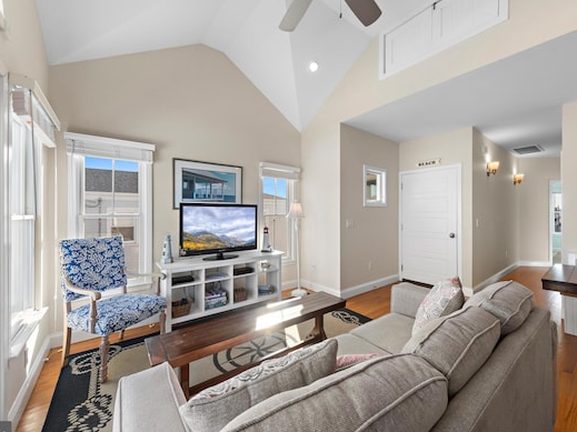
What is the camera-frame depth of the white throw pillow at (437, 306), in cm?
144.2
